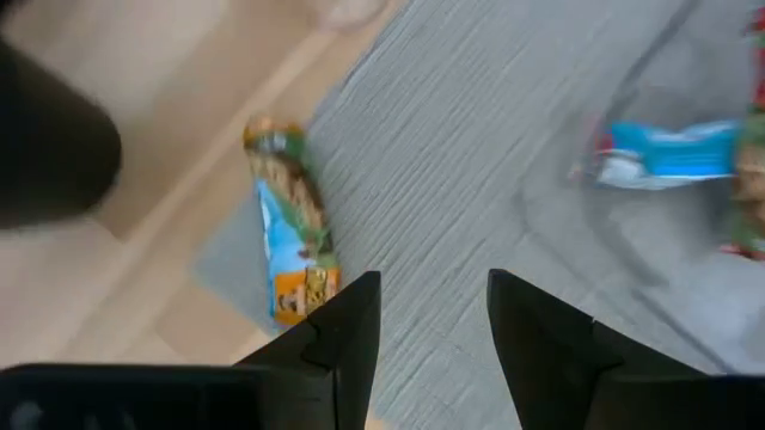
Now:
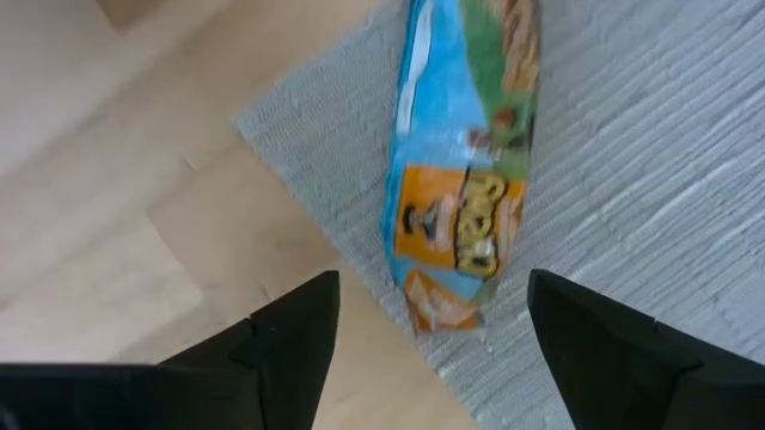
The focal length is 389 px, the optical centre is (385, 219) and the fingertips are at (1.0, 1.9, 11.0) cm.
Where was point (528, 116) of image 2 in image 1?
[323, 237]
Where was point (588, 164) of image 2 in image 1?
[369, 255]
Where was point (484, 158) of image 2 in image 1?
[311, 261]
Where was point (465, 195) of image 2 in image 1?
[308, 282]
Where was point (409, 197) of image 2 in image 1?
[279, 290]
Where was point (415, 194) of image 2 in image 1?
[282, 288]
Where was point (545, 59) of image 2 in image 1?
[327, 208]
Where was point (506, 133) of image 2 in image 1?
[315, 248]
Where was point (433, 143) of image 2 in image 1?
[284, 259]
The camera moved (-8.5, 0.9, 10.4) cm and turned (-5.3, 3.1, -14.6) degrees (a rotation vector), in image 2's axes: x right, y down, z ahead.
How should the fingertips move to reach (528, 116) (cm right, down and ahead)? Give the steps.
Same point in image 1: (323, 237)
Lens distortion: small
Corrected for the turn = (323, 237) rotated by (5.3, -3.1, 14.6) degrees = (303, 182)
Shift in x = 303 - 528 = -225 px
Pixels from centre = 303 - 385 = -82 px
Depth = (focal length * move right - pixels from centre * move ahead) / shift = (389 * (-8.5) - (-82) * 10.4) / (-225) = (-3306.5 - (-852.8)) / (-225) = -2453.7 / (-225) = 10.9 cm
Right of the camera = (x - centre x) * depth / focal length = (528 - 385) * 10.9 / 389 = 4.0 cm
Down from the camera = (y - centre y) * depth / focal length = (116 - 219) * 10.9 / 389 = -2.9 cm
Offset = (right, down, depth) - fingertips = (4.0, -2.9, 10.9) - (1.0, 1.9, 11.0) = (3.0, -4.8, -0.1) cm
Between the fingers? no
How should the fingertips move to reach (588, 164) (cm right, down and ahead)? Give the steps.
Same point in image 1: (369, 255)
Lens distortion: small
Corrected for the turn = (369, 255) rotated by (5.3, -3.1, 14.6) degrees = (344, 212)
Shift in x = 344 - 588 = -244 px
Pixels from centre = 344 - 385 = -41 px
Depth = (focal length * move right - pixels from centre * move ahead) / shift = (389 * (-8.5) - (-41) * 10.4) / (-244) = (-3306.5 - (-426.4)) / (-244) = -2880.1 / (-244) = 11.8 cm
Right of the camera = (x - centre x) * depth / focal length = (588 - 385) * 11.8 / 389 = 6.2 cm
Down from the camera = (y - centre y) * depth / focal length = (164 - 219) * 11.8 / 389 = -1.7 cm
Offset = (right, down, depth) - fingertips = (6.2, -1.7, 11.8) - (1.0, 1.9, 11.0) = (5.2, -3.6, 0.8) cm
Between the fingers? no
